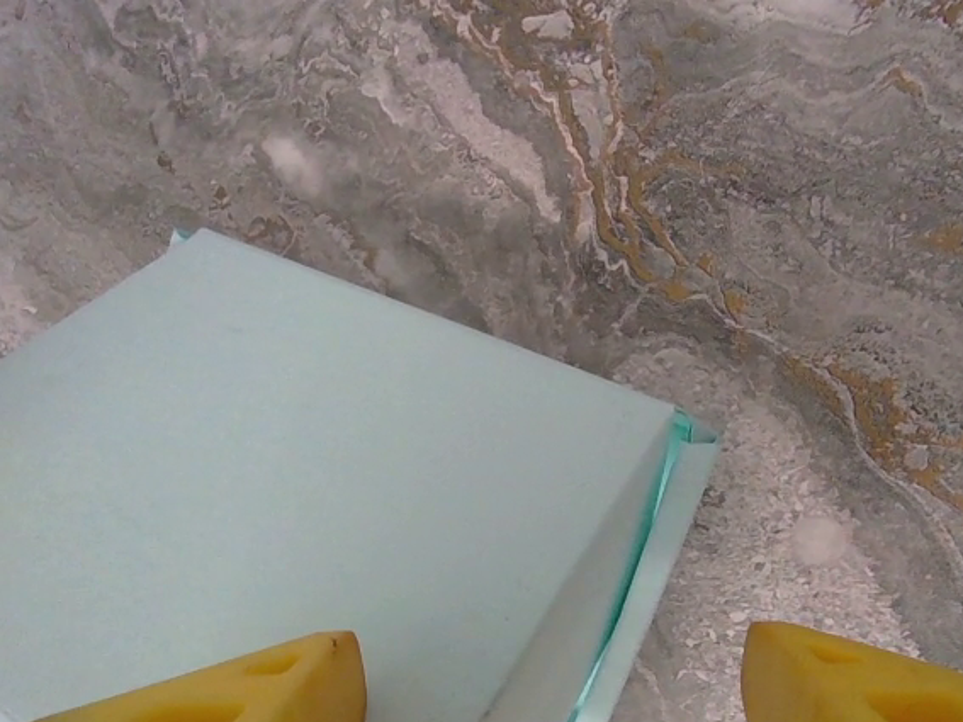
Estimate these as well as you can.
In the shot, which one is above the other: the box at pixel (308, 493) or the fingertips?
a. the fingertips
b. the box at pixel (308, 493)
b
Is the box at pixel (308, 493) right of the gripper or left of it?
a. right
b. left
b
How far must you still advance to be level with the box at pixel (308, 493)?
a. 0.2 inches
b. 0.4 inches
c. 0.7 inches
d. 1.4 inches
d
